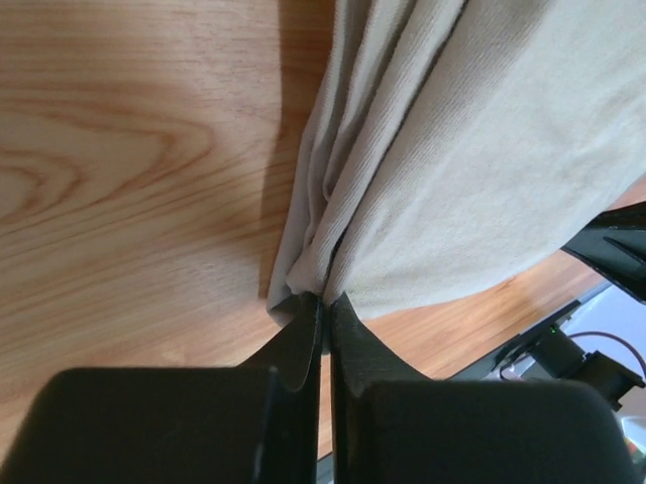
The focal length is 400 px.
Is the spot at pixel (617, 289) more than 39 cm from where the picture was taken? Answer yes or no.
Yes

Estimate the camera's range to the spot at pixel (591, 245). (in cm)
27.1 cm

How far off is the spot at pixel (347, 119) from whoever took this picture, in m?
0.103 m

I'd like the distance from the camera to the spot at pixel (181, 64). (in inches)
3.0 in

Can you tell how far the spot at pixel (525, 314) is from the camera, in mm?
485 mm

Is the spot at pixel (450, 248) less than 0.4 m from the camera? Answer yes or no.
Yes

